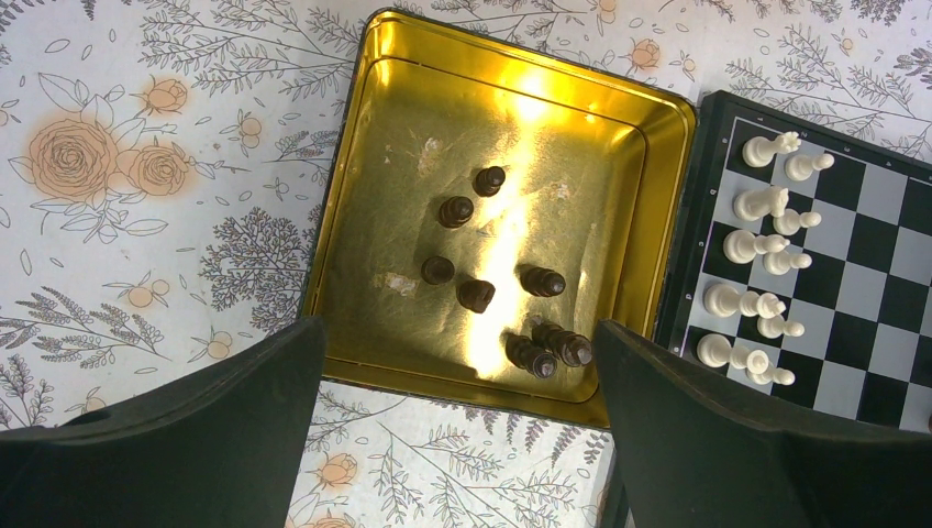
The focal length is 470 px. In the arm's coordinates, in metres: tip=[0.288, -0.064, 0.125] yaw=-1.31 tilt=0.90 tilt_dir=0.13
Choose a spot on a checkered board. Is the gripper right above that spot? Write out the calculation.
Checkered board: pixel (858, 299)
Spot straight below the gripper: (429, 307)
Offset right in the picture ≈ 0.266 m
Offset up in the picture ≈ 0.005 m
Picture right, in the arm's axes = (cos(yaw), sin(yaw)) = (cos(-1.31), sin(-1.31)) = (0.258, -0.966)
Picture up, in the arm's axes = (-sin(yaw), cos(yaw)) = (0.966, 0.258)
Move = offset right * picture right + offset up * picture up = 0.266 * (0.258, -0.966) + 0.005 * (0.966, 0.258) = (0.073, -0.256) m
Target = tip + move = (0.288, -0.064) + (0.073, -0.256) = (0.361, -0.320) m
Distance to move = sqrt(0.073^2 + (-0.256)^2) = 0.266 m
Lined up (within 0.02 m)? 0.266 >= 0.02, so no
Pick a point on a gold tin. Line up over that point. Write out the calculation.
Gold tin: pixel (467, 103)
Spot straight below the gripper: (429, 307)
Offset right in the picture ≈ 0.020 m
Offset up in the picture ≈ 0.114 m
Picture right, in the arm's axes = (cos(yaw), sin(yaw)) = (cos(-1.31), sin(-1.31)) = (0.258, -0.966)
Picture up, in the arm's axes = (-sin(yaw), cos(yaw)) = (0.966, 0.258)
Move = offset right * picture right + offset up * picture up = 0.020 * (0.258, -0.966) + 0.114 * (0.966, 0.258) = (0.115, 0.010) m
Target = tip + move = (0.288, -0.064) + (0.115, 0.010) = (0.403, -0.054) m
Distance to move = sqrt(0.115^2 + 0.010^2) = 0.115 m
Lined up to begin with (within 0.02 m)? 0.115 >= 0.02, so no
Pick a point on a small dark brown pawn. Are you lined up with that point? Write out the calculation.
Small dark brown pawn: pixel (454, 215)
Spot straight below the gripper: (429, 307)
Offset right in the picture ≈ 0.009 m
Offset up in the picture ≈ 0.047 m
Picture right, in the arm's axes = (cos(yaw), sin(yaw)) = (cos(-1.31), sin(-1.31)) = (0.258, -0.966)
Picture up, in the arm's axes = (-sin(yaw), cos(yaw)) = (0.966, 0.258)
Move = offset right * picture right + offset up * picture up = 0.009 * (0.258, -0.966) + 0.047 * (0.966, 0.258) = (0.048, 0.003) m
Target = tip + move = (0.288, -0.064) + (0.048, 0.003) = (0.336, -0.061) m
Distance to move = sqrt(0.048^2 + 0.003^2) = 0.048 m
Lined up (within 0.02 m)? 0.048 >= 0.02, so no
